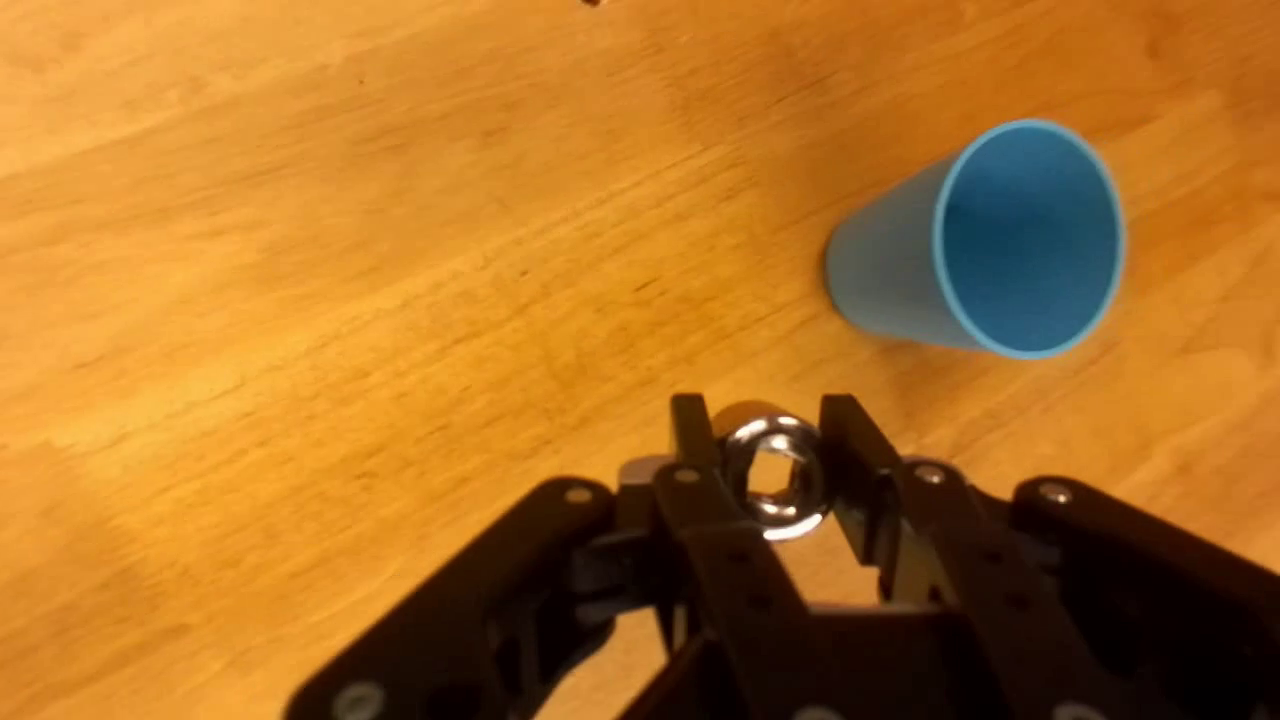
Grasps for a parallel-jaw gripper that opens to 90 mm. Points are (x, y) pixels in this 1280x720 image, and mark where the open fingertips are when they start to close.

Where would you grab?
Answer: [[956, 122], [991, 378]]

